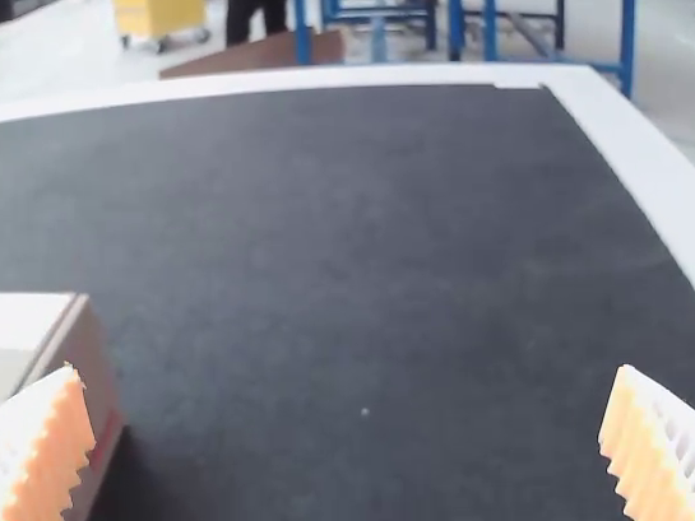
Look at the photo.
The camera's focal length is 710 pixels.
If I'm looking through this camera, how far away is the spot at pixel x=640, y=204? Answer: Depth: 0.605 m.
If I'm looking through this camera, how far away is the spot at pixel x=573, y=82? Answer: Depth: 0.963 m.
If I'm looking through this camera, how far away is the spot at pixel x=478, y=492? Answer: Depth: 0.326 m.
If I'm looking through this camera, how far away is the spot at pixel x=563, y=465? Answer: Depth: 0.335 m.
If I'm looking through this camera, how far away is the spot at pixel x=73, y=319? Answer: Depth: 0.319 m.
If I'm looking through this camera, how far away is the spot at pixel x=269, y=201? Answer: Depth: 0.625 m.
